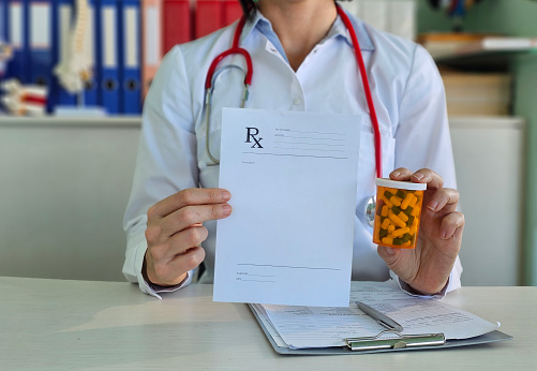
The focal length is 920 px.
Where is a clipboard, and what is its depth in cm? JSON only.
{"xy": [379, 350], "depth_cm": 88.1}
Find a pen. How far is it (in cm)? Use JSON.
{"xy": [379, 317], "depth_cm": 94.6}
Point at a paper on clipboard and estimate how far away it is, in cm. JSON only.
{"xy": [362, 324], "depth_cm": 94.2}
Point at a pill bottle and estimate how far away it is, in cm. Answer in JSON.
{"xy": [398, 212], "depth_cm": 93.3}
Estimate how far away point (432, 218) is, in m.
1.037
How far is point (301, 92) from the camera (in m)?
1.208
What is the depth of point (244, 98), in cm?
119.8
